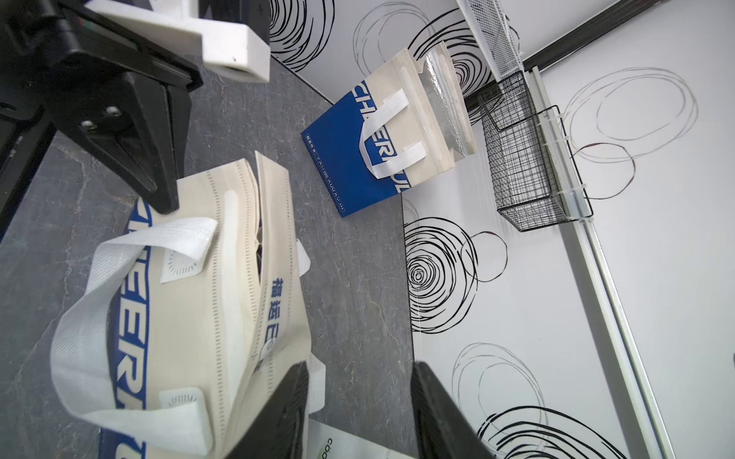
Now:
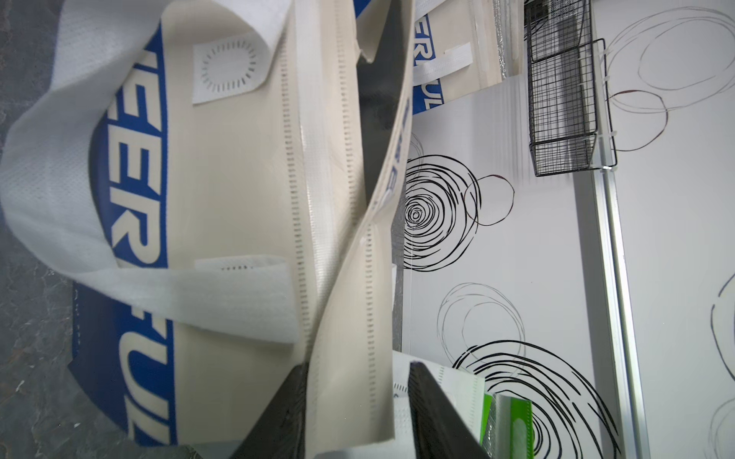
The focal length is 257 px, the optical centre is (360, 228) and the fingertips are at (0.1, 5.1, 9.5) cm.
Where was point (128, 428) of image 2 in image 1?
out of view
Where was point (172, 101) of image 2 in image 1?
[151, 281]
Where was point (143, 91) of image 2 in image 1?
[137, 275]
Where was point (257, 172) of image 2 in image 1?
[200, 329]
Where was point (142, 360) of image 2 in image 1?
out of view
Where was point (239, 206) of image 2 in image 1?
[190, 351]
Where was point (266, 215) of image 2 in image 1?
[204, 358]
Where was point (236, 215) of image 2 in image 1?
[188, 358]
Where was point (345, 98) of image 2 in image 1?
[250, 274]
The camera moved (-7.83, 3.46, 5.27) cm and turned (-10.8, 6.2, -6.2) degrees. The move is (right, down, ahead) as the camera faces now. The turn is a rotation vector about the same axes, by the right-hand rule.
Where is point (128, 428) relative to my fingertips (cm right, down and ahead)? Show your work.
Match in image 1: out of view, so can't triangulate
Estimated depth ≈ 10.1 cm
Right of the camera ≈ -9.1 cm
Down from the camera ≈ 7.3 cm
Offset = (right, down, depth) - fingertips = (-9.1, 7.3, 10.1) - (0.1, 5.1, 9.5) = (-9.2, 2.2, 0.6) cm
Between the fingers? no
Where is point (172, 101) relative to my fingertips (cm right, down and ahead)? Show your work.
Match in image 1: (151, 281)
Lens distortion: small, but non-square pixels can throw off triangulation
Estimated depth ≈ 10.3 cm
Right of the camera ≈ -7.5 cm
Down from the camera ≈ -4.8 cm
Offset = (right, down, depth) - fingertips = (-7.5, -4.8, 10.3) - (0.1, 5.1, 9.5) = (-7.6, -9.9, 0.8) cm
Between the fingers? no
